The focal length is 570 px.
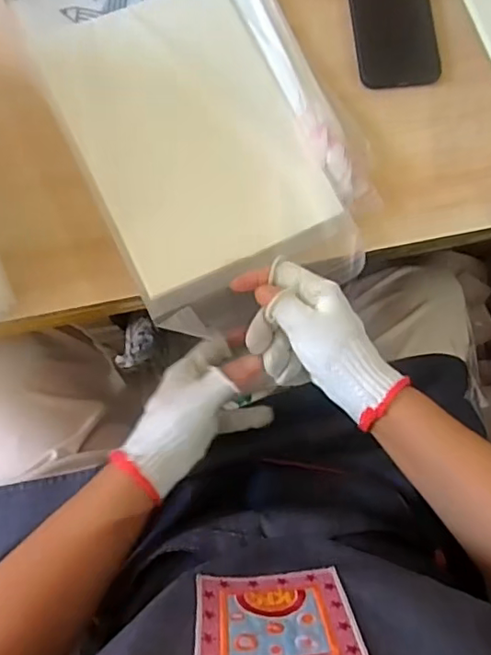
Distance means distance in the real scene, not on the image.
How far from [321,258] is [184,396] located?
6.63 inches

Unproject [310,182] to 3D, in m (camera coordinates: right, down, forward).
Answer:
(0.057, -0.127, 0.500)

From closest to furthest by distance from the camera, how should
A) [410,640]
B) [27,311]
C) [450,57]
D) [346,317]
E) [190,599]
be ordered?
[410,640] < [190,599] < [346,317] < [27,311] < [450,57]

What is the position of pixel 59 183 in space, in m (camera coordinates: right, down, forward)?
(-0.168, -0.129, 0.512)

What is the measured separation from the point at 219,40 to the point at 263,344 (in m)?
0.286

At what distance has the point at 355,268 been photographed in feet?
1.621

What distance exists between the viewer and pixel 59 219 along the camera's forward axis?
0.507 meters

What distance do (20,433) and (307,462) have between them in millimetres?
276

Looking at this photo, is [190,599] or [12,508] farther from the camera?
[12,508]

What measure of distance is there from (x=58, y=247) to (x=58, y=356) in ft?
0.467

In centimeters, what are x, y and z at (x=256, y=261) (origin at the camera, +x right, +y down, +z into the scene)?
(1.0, -5.6, 48.6)

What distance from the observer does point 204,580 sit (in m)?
0.323

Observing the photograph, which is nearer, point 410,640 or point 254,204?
point 410,640

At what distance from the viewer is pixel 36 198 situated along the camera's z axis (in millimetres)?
506

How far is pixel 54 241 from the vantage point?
19.82 inches

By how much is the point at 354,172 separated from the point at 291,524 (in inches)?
12.00

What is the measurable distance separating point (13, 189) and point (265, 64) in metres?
0.251

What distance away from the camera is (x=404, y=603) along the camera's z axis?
0.975 feet

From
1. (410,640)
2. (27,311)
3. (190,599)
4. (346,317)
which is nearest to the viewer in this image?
(410,640)

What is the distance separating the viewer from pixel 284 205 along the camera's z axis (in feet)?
1.639

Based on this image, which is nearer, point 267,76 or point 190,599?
point 190,599

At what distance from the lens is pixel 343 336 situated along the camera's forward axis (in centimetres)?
40.9

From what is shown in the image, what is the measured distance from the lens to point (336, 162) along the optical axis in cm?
49.6
